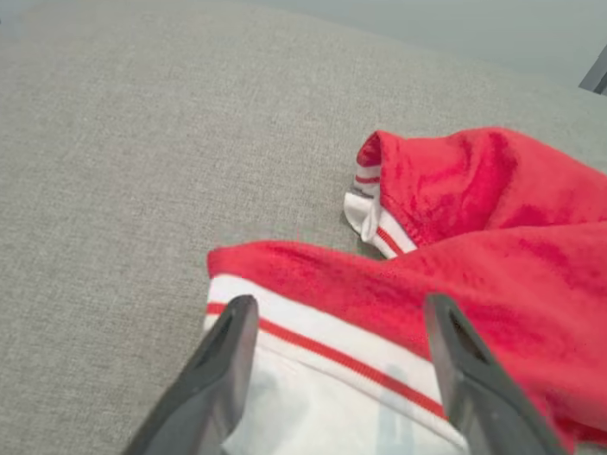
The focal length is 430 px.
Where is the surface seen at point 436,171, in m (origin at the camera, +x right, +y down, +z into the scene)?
(0.062, -0.026, 0.197)

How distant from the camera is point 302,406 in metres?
0.124

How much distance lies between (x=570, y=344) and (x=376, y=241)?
8.9 cm

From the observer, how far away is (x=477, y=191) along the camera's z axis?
0.195 metres

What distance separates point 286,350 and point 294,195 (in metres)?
0.113

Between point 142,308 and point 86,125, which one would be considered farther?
point 86,125

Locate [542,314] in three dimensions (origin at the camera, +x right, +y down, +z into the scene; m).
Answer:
(0.083, 0.030, 0.140)

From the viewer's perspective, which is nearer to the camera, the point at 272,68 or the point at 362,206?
the point at 362,206

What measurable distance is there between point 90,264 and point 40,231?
0.030 m

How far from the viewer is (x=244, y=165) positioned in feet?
0.783

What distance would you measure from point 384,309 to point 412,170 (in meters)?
0.085

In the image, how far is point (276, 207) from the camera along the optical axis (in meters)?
0.221

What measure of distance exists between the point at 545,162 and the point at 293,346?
15.1 cm

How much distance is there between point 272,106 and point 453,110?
0.434 feet

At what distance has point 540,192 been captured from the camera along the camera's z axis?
18.6 cm

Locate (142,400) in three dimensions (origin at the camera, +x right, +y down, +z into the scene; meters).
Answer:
(-0.059, 0.064, 0.160)

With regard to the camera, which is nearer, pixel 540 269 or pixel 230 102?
pixel 540 269

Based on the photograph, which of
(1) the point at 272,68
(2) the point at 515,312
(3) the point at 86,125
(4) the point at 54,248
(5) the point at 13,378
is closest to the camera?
(2) the point at 515,312

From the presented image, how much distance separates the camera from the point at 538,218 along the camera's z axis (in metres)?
0.183

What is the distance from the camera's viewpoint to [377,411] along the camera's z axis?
0.125 metres

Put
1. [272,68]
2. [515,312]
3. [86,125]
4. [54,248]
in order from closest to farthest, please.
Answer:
1. [515,312]
2. [54,248]
3. [86,125]
4. [272,68]

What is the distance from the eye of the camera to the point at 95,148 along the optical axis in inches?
9.36

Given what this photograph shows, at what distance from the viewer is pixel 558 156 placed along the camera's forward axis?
0.201 meters
